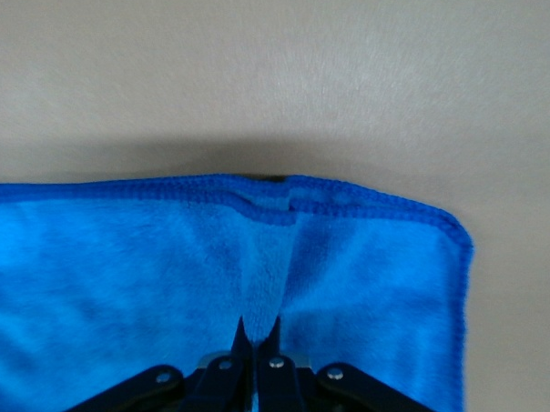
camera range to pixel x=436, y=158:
14.9 centimeters
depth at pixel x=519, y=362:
16.8 centimeters
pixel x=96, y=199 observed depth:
14.7 centimeters
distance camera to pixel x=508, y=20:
13.6 centimeters
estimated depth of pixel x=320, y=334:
15.7 centimeters
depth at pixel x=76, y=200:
14.8 centimeters
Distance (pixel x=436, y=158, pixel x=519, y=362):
11.1 centimeters
